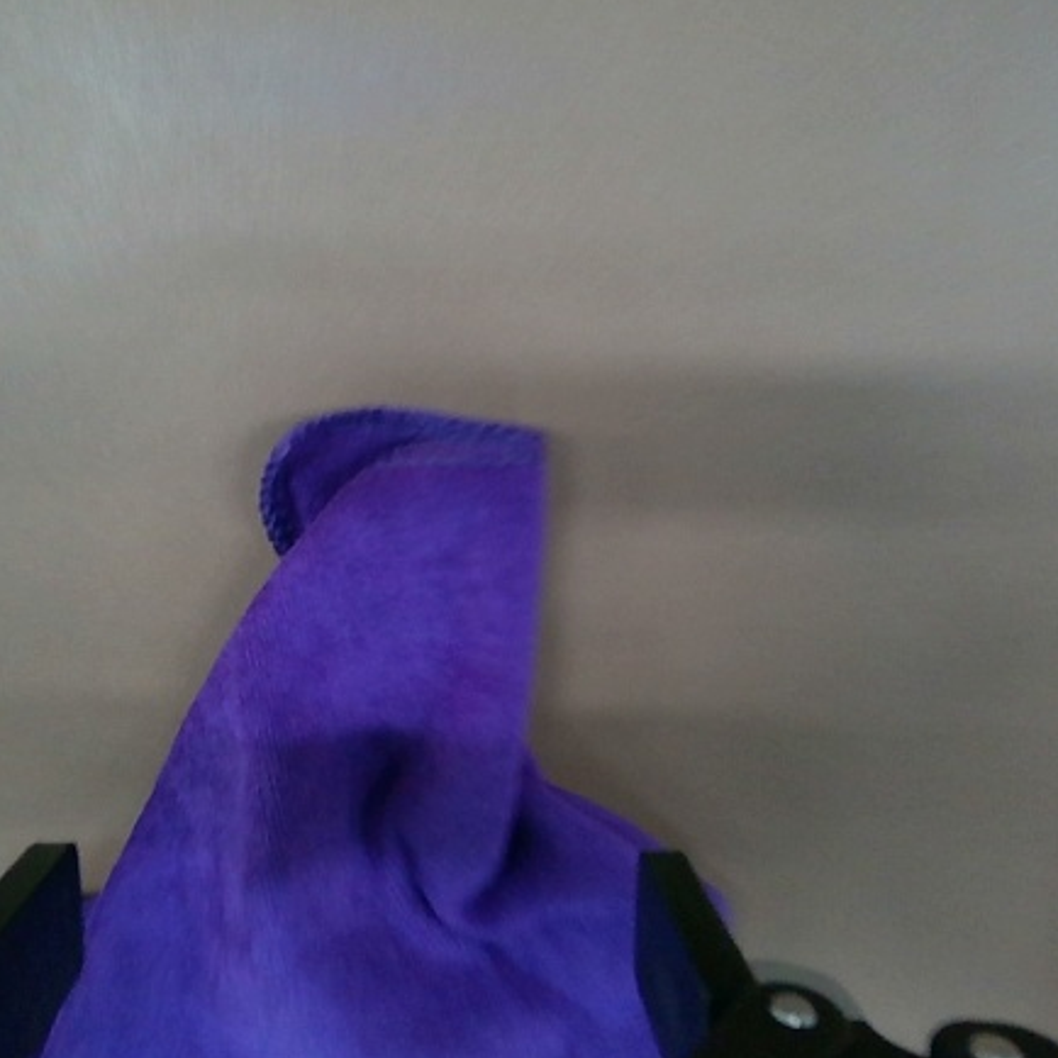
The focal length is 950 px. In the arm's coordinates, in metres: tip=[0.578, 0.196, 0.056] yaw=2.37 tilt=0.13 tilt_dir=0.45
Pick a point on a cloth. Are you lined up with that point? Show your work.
Cloth: at (357, 910)
Going straight down, the gripper lands at: (382, 781)
Error right in the image ≈ -0.005 m
Error up in the image ≈ -0.029 m
Image right, in the arm's axes = (cos(yaw), sin(yaw)) = (cos(2.37), sin(2.37)) = (-0.717, 0.697)
Image up, in the arm's axes = (-sin(yaw), cos(yaw)) = (-0.697, -0.717)
Move = error right × image right + error up × image up = -0.005 × (-0.717, 0.697) + (-0.029) × (-0.697, -0.717) = (0.024, 0.017) m
New position = tip + move = (0.578, 0.196) + (0.024, 0.017) = (0.602, 0.213) m
Length of the move = √(0.024² + 0.017²) = 0.029 m
Lined up (within 0.02 m)? 0.029 ≥ 0.02, so no
